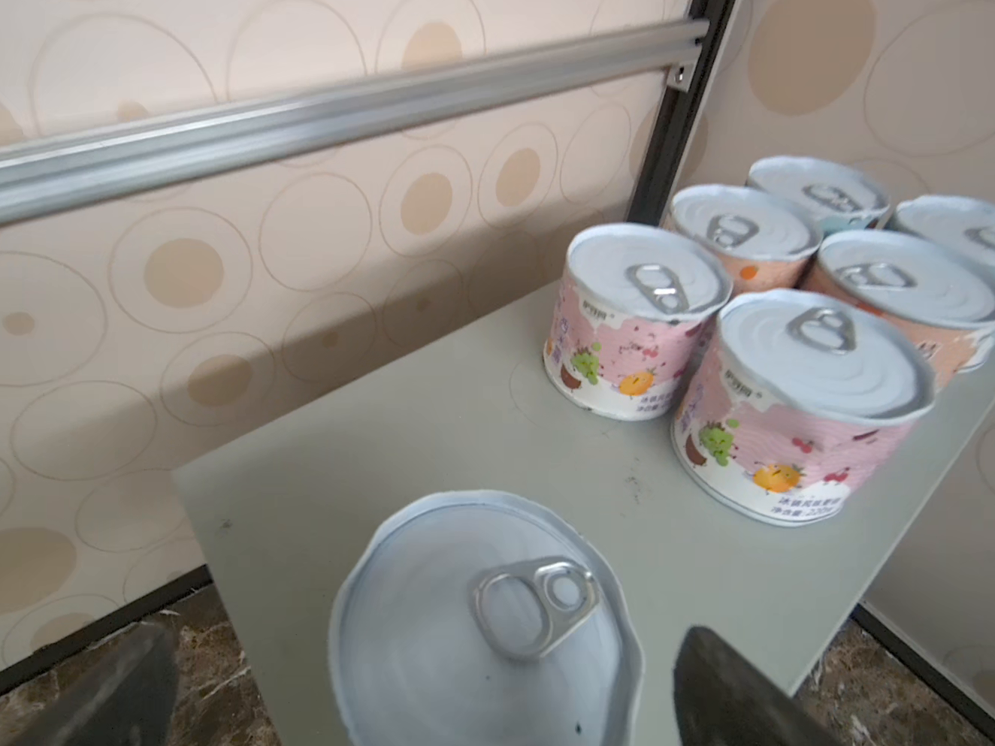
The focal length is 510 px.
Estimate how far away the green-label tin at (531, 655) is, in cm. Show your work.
Physical size ≈ 7.5 cm
Endpoints: (328, 655), (642, 655)
Size in the image = 642 − 328 = 314 px
Depth = focal length × physical size ÷ size in the image = 510 × 7.5 ÷ 314 = 12.2 cm
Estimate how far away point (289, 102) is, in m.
0.340
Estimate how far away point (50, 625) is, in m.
0.518
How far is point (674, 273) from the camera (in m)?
0.238
